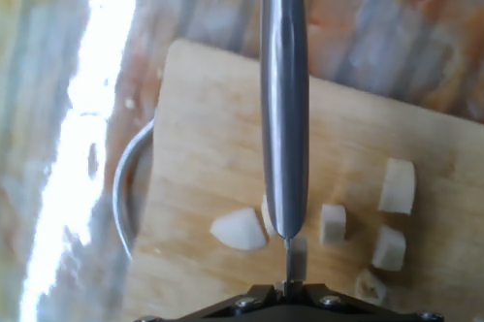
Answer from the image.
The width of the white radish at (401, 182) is 19 millimeters.
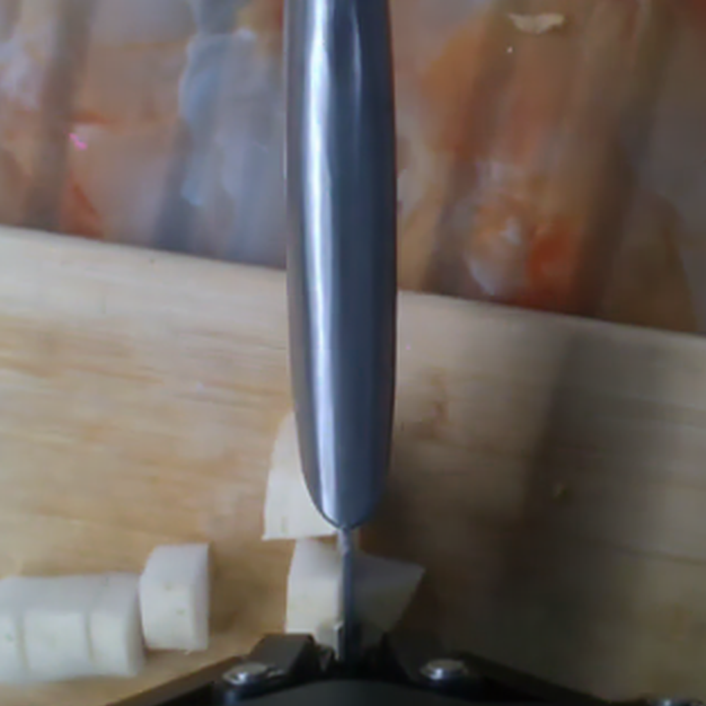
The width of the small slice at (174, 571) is 18 millimeters.
